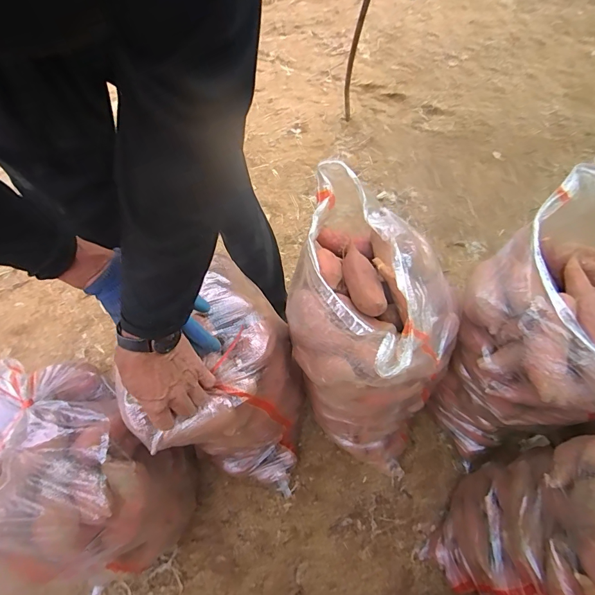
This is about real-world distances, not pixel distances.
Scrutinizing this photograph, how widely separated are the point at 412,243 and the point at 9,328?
1177 mm

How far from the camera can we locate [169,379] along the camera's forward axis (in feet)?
1.482

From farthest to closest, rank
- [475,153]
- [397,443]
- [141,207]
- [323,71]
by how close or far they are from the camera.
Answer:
1. [323,71]
2. [475,153]
3. [397,443]
4. [141,207]

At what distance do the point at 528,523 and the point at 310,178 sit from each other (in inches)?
47.39

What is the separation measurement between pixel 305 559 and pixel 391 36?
7.292ft

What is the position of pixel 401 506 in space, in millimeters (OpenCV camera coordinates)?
(251, 503, 898)

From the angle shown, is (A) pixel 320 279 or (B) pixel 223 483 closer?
(A) pixel 320 279

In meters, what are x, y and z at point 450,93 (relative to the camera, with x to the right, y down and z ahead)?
(0.666, -0.890, 1.628)

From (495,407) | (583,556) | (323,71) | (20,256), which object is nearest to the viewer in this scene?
(20,256)

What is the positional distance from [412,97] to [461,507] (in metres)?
1.591

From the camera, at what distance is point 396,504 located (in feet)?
2.952

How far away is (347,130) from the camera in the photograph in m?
1.524

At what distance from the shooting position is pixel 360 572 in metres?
0.834

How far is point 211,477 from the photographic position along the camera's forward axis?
3.104ft

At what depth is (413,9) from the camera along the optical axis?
1.967 m

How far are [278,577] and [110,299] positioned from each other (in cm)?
73.7

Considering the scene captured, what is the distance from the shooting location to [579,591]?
468 mm

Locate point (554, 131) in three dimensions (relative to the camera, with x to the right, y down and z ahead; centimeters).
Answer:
(104.3, -67.3, 151.2)

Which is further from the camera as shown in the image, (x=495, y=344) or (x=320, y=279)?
(x=495, y=344)

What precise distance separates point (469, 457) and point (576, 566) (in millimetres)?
480

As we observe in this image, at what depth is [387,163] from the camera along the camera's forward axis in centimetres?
144.5

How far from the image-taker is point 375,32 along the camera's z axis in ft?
6.035

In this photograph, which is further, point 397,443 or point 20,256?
point 397,443
